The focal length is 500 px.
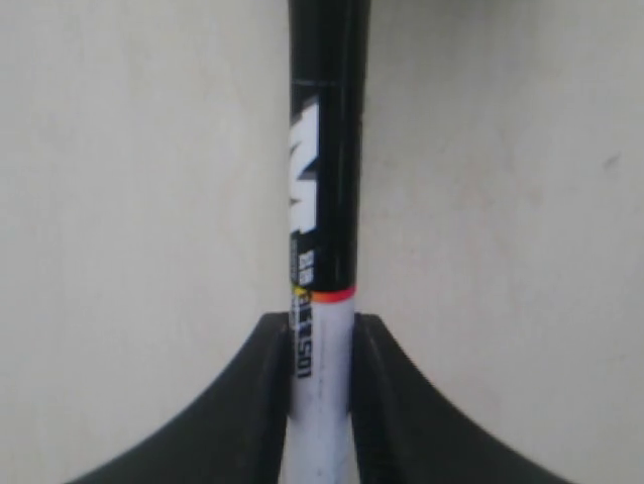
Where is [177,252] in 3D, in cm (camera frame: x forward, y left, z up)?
(14.8, 4.3, -0.3)

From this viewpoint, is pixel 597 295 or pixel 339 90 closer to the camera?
pixel 339 90

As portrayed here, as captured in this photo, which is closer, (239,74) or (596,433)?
(239,74)

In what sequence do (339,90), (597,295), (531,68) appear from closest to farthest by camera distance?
(339,90) → (531,68) → (597,295)

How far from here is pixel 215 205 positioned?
0.463 ft

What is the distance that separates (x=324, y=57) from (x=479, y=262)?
0.08m

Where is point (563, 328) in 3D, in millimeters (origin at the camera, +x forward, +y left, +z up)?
(145, -69, -25)

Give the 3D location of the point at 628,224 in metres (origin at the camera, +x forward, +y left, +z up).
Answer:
(0.133, -0.081, 0.005)

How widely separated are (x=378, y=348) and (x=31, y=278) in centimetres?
11.6

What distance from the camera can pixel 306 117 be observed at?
8.8 cm

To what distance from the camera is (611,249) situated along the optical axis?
0.444ft

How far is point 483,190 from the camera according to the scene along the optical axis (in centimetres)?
13.3

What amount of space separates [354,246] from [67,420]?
134 millimetres

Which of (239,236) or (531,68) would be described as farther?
(239,236)

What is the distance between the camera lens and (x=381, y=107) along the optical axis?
12.7 centimetres

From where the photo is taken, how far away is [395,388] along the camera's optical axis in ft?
0.28

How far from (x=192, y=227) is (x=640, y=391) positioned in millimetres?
140

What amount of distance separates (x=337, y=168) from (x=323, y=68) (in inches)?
0.69

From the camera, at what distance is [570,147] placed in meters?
0.13

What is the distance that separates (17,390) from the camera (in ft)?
0.56

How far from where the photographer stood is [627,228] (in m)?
0.13

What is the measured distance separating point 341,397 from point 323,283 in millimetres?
28

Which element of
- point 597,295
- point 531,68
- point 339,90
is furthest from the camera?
point 597,295
